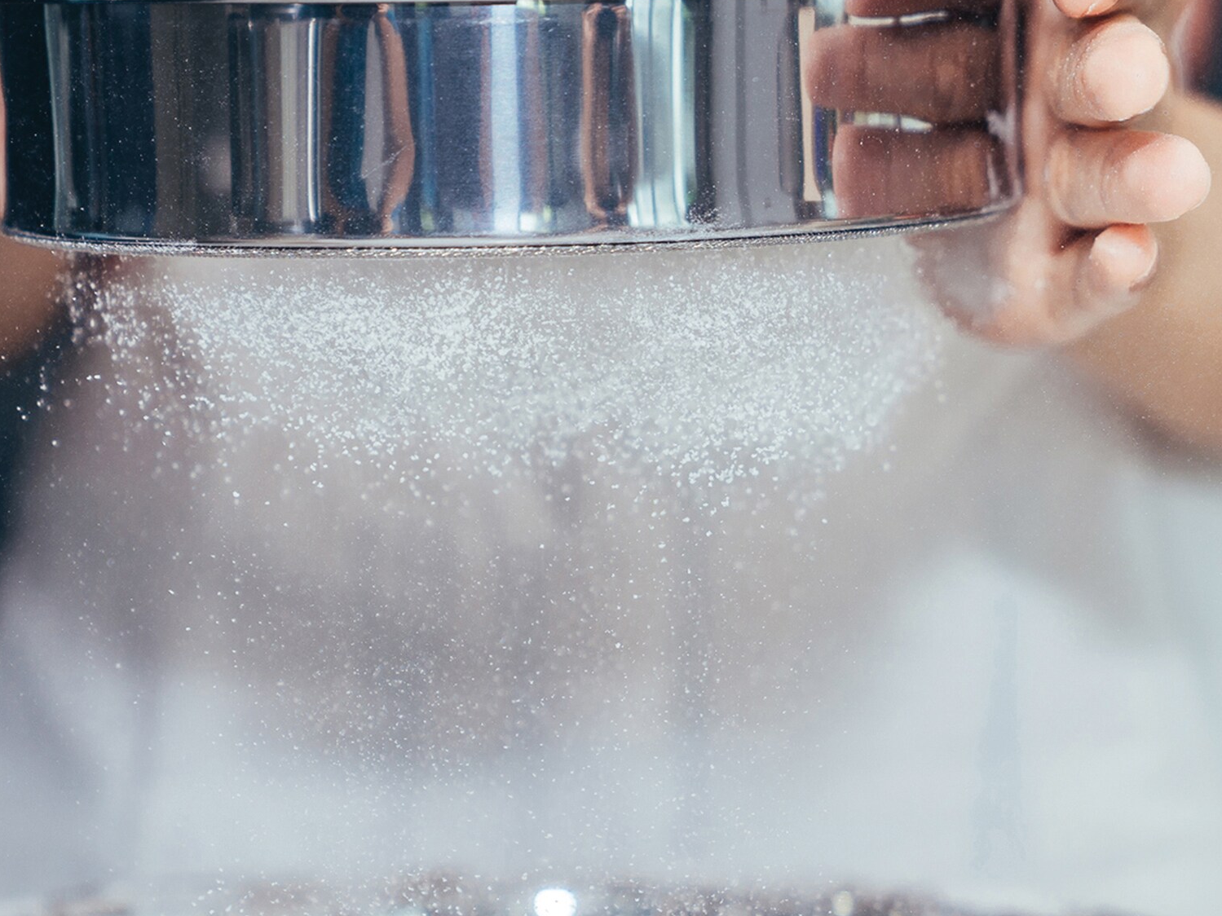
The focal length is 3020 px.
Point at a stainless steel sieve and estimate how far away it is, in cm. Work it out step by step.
Position in the image: (507, 112)
Opposite edges: (10, 120), (1012, 95)
Span in the image = √((1012 - 10)² + (120 - 95)²) = 1002 px
Actual span ≈ 19.6 cm
Depth = focal length · actual span / span in the image = 3020 · 19.6 / 1002 = 59.1 cm
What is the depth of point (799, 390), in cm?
86.4
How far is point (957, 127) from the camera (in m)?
0.62
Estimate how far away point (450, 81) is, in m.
0.58
